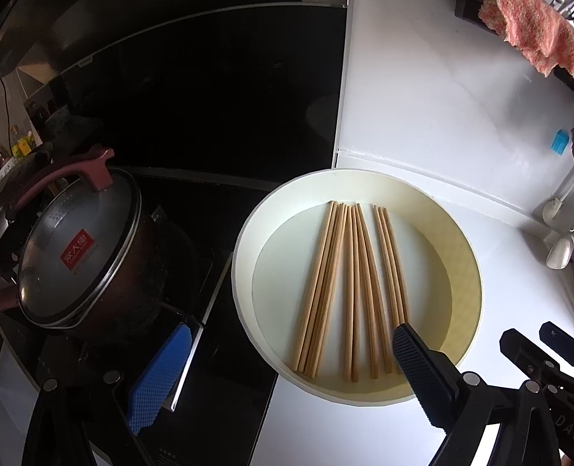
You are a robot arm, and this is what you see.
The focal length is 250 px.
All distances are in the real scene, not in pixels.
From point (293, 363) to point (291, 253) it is 13.6 cm.
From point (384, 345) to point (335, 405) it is 8.7 cm.
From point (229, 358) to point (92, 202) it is 22.7 cm.
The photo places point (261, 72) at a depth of 26.7 cm.
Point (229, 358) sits 26.4 cm from the camera.
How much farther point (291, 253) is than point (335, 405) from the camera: 8.9 cm.
